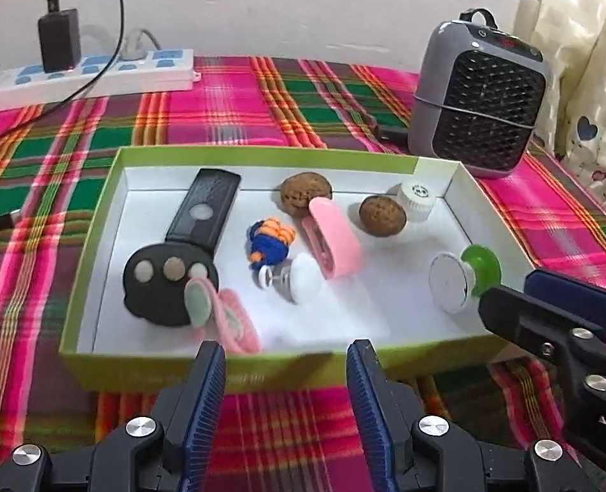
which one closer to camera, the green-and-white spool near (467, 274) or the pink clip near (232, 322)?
the pink clip

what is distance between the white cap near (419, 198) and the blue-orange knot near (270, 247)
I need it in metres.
about 0.113 m

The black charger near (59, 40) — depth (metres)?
about 0.307 m

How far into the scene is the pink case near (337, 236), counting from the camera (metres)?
about 0.208 m

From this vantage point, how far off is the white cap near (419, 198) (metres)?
about 0.255 m

